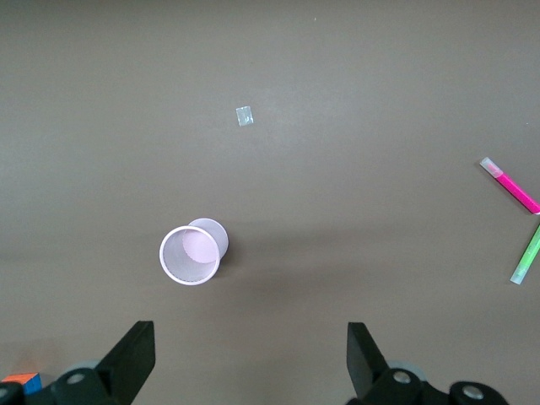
Query: How far are the tips of the gripper jaws from the cup seen at <194, 248> in m? Digits only.
Result: 0.406
